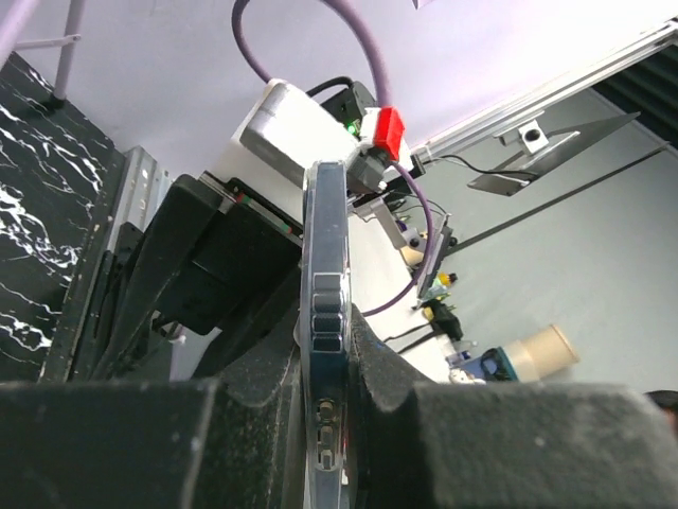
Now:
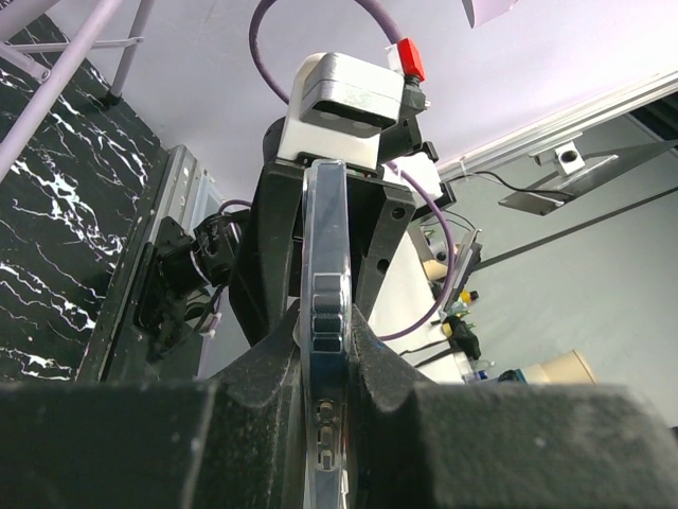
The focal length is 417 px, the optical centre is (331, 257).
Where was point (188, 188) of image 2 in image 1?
[147, 191]
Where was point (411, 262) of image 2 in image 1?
[389, 249]
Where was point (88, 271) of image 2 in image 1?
[40, 287]
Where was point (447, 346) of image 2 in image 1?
[430, 329]
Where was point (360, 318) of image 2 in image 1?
on the gripper
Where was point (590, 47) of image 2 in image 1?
[546, 24]
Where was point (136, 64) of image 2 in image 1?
[80, 63]
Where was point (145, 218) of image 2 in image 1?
[102, 226]
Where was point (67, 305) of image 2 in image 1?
[17, 325]
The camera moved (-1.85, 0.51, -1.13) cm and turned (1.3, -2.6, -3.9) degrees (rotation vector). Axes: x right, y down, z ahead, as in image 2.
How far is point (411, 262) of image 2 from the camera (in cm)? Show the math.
Same point in image 1: (389, 249)
Lens distortion: small
Corrected for the turn = (389, 249) rotated by (-1.3, 2.6, 3.9) degrees = (408, 263)
Shift in x = 408 - 411 = -3 px, too small to triangulate
Depth: about 285.0 cm
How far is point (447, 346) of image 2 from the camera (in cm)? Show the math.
Same point in image 1: (430, 329)
Lens distortion: small
Corrected for the turn = (430, 329) rotated by (-1.3, 2.6, 3.9) degrees = (445, 347)
Shift in x = 445 - 447 = -2 px, too small to triangulate
Depth: about 243.9 cm
